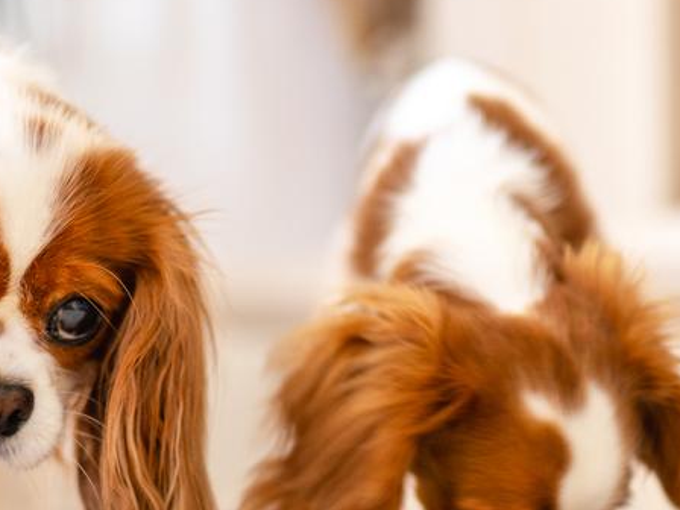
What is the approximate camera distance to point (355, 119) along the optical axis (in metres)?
2.97

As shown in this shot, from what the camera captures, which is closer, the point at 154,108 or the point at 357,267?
the point at 357,267

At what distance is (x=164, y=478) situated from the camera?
3.80 feet

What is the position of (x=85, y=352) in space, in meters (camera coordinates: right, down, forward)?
(-0.17, 0.07, 1.15)

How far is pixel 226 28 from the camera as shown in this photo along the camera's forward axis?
112 inches

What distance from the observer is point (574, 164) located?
1.60 metres

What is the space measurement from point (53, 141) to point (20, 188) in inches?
2.0

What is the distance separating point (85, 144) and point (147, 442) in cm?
20

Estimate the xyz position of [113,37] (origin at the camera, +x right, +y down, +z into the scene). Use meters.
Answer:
(-0.37, -0.35, 2.79)

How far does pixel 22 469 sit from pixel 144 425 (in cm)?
9

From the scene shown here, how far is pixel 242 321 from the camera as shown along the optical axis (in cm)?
276

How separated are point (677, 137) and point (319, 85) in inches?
26.9

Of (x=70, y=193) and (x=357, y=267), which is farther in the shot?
(x=357, y=267)

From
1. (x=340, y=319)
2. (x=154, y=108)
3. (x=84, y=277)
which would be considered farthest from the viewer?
(x=154, y=108)

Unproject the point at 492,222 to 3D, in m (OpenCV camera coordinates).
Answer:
(0.12, -0.03, 1.40)

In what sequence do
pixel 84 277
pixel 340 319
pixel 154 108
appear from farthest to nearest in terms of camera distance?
pixel 154 108 > pixel 340 319 > pixel 84 277

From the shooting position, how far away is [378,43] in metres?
2.85

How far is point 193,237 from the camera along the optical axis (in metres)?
1.22

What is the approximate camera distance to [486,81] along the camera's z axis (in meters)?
1.65

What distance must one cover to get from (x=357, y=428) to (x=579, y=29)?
145 centimetres

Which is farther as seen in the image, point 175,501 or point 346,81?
point 346,81

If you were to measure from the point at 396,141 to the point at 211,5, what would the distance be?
1317 mm

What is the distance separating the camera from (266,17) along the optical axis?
287 cm
